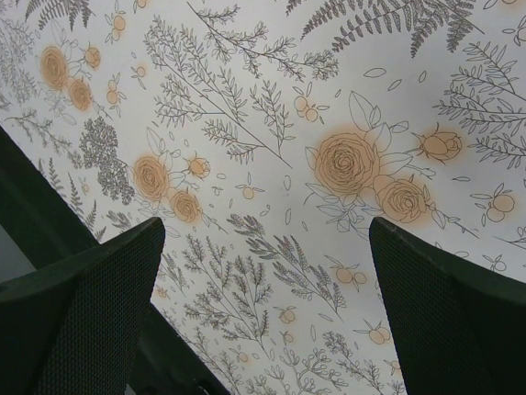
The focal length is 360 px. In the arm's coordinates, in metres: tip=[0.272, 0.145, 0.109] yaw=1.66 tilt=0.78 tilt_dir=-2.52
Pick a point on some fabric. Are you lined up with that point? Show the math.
Fabric: pixel (262, 101)
Going straight down, the gripper lands at: (336, 179)
Gap right in the picture ~ -0.053 m
Gap up in the picture ~ 0.049 m
Picture right, in the arm's axes = (cos(yaw), sin(yaw)) = (cos(1.66), sin(1.66)) = (-0.089, 0.996)
Picture up, in the arm's axes = (-sin(yaw), cos(yaw)) = (-0.996, -0.089)
Move = gap right * picture right + gap up * picture up = -0.053 * (-0.089, 0.996) + 0.049 * (-0.996, -0.089) = (-0.044, -0.057) m
Target = tip + move = (0.272, 0.145) + (-0.044, -0.057) = (0.228, 0.088) m
Length of the move = sqrt((-0.044)**2 + (-0.057)**2) = 0.072 m
Lined up (within 0.02 m)? 0.072 >= 0.02, so no
